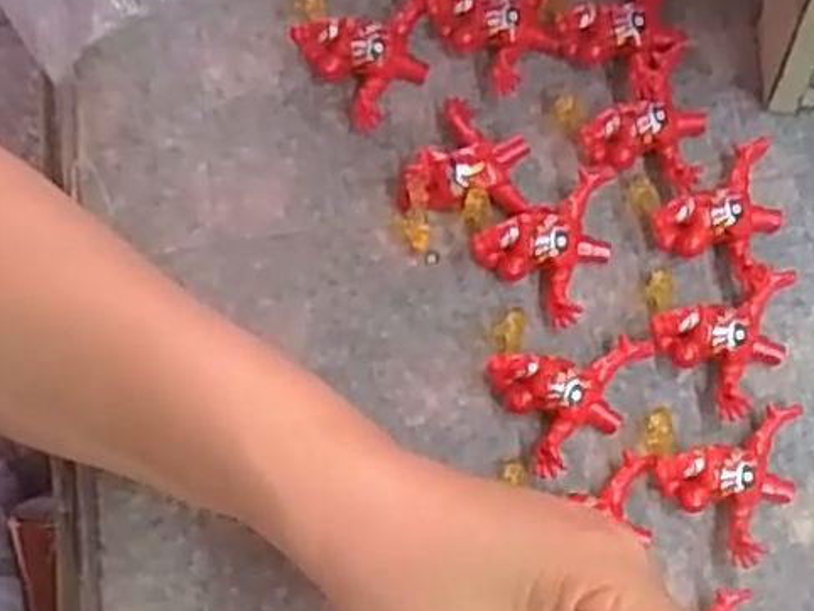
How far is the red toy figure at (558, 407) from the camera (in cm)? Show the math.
Endpoints: (489, 356), (648, 356)
True size ~ 4.8 cm
Size in the image = 648 - 489 = 159 px
Focal length ~ 1090 px
Distance = focal length * true size / size in the image = 1090 * 4.8 / 159 = 32.9 cm
